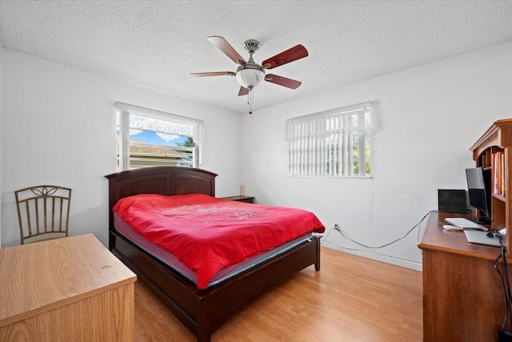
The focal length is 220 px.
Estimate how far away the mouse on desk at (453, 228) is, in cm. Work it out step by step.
Opposite edges: (442, 228), (461, 229)
Real size ≈ 14.9 cm
Apparent size = √((461 − 442)² + (229 − 228)²) = 19 px
Depth = focal length × real size ÷ apparent size = 220 × 14.9 ÷ 19 = 172.5 cm
